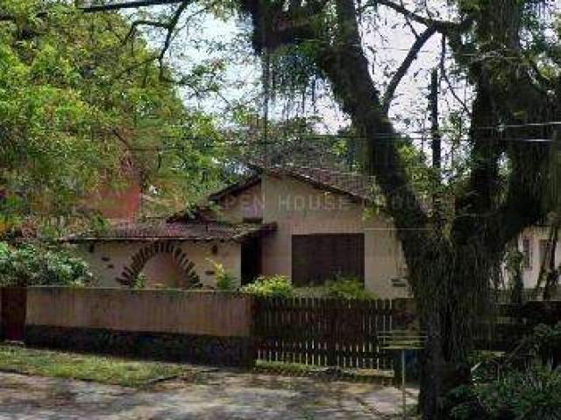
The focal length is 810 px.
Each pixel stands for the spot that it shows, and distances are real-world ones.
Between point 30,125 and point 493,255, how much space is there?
284 inches

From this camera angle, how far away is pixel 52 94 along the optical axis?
12.9m

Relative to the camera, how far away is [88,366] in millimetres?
14641

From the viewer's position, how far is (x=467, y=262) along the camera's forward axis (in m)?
10.0

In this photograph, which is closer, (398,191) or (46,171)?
(398,191)

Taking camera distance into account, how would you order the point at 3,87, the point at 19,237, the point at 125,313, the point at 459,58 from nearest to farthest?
the point at 459,58 → the point at 3,87 → the point at 125,313 → the point at 19,237

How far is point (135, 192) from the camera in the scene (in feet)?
70.6

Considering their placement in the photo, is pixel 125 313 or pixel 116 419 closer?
pixel 116 419

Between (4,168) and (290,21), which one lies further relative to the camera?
(4,168)

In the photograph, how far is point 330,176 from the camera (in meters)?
21.6

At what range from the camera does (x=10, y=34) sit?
14.7 meters

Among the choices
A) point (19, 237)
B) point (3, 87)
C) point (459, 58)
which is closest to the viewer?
point (459, 58)

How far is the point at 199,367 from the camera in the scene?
580 inches

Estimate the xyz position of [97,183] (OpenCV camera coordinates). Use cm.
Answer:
(-340, -50, 1511)

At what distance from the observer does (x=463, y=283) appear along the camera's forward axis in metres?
10.1

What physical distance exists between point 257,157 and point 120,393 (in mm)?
7283

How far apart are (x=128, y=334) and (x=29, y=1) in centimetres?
665

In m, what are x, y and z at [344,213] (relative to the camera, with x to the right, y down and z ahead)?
(1.72, 0.11, 21.98)

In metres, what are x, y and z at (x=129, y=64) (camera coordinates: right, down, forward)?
(-2.92, -2.82, 15.70)

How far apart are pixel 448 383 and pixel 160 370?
5.96 metres

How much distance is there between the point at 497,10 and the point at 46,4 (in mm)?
8744

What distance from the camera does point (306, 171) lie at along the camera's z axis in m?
21.6

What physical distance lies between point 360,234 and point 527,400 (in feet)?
42.9
